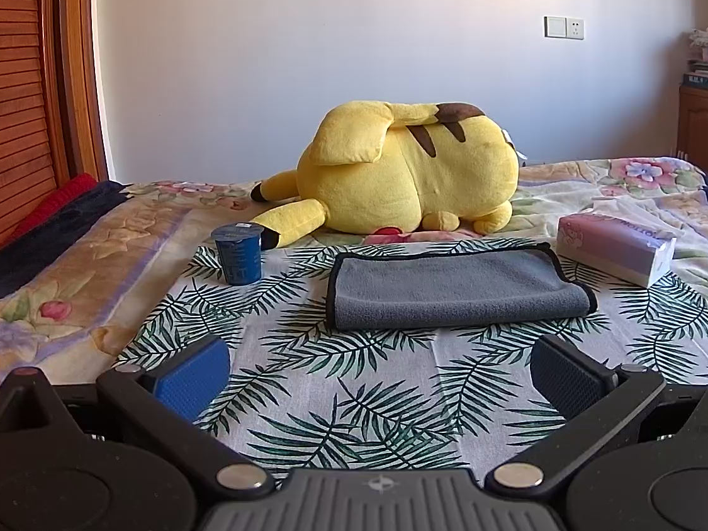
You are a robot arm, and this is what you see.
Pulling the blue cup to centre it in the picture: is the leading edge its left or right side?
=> Right
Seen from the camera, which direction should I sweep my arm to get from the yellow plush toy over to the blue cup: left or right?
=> Left
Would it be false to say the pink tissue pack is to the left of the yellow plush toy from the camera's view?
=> Yes
